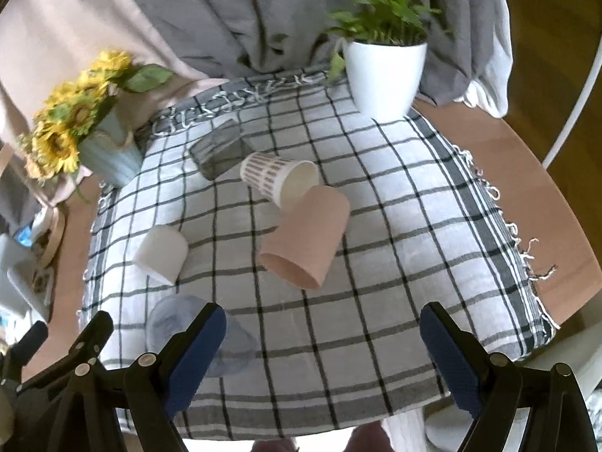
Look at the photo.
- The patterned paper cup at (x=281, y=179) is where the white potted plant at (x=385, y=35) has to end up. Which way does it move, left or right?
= left
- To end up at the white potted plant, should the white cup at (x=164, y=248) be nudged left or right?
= right
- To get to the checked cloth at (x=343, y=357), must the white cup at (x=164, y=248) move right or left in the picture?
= right
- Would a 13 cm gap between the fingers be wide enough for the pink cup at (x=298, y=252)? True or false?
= true
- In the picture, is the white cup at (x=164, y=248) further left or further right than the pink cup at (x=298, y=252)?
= left
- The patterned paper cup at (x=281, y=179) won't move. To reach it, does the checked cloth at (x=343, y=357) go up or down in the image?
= up
